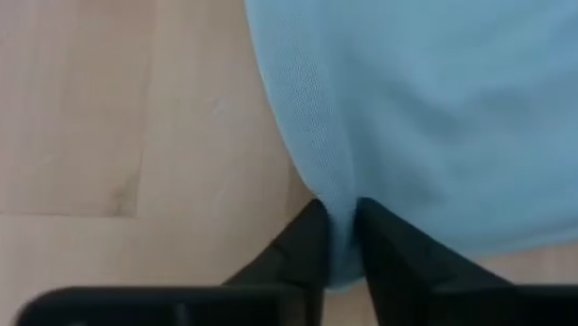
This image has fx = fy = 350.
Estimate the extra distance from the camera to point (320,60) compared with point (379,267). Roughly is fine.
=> 1 in
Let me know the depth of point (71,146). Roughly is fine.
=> 4 in
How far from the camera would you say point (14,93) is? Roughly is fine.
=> 4 in
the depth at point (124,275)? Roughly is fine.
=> 4 in
